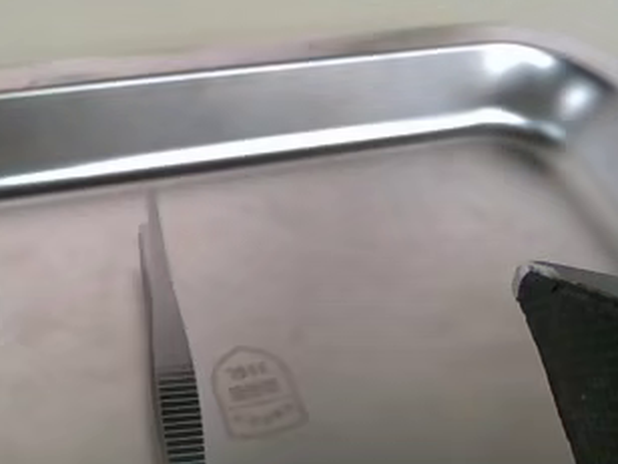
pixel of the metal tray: 139,139
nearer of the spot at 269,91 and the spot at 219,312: The spot at 219,312
